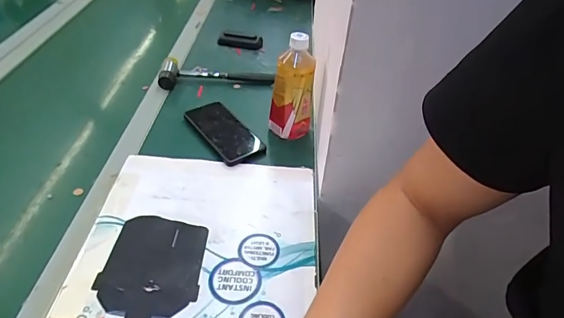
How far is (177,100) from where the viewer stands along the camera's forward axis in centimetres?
80.9

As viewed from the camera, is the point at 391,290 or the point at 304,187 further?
the point at 304,187

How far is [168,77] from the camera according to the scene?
2.704 ft

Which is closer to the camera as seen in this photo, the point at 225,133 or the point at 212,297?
the point at 212,297

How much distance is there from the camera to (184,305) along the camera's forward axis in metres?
0.493

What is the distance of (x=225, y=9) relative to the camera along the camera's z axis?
1211mm

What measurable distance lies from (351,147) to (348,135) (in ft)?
0.075

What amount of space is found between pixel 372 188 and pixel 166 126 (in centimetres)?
37.6

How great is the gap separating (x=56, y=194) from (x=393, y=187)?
0.499 meters

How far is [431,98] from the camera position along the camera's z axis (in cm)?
33.1

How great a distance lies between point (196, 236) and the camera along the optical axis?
0.570m

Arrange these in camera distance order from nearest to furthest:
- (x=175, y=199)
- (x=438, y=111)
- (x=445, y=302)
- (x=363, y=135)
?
(x=438, y=111), (x=363, y=135), (x=175, y=199), (x=445, y=302)

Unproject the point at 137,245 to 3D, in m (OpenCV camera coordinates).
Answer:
(-0.191, 0.114, 0.550)

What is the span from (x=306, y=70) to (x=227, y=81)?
257 millimetres

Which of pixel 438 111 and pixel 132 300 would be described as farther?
pixel 132 300

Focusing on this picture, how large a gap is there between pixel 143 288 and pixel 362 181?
0.329m

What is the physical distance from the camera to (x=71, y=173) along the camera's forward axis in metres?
0.645

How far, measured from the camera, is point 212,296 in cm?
50.0

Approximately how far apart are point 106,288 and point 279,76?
393 millimetres

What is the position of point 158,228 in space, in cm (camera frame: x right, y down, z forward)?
(-17.2, 9.5, 57.5)

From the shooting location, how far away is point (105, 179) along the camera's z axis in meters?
0.632

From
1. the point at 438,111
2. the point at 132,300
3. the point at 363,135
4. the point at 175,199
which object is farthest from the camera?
the point at 175,199

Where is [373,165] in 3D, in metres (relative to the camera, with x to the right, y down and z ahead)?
(0.133, 0.009, 0.590)
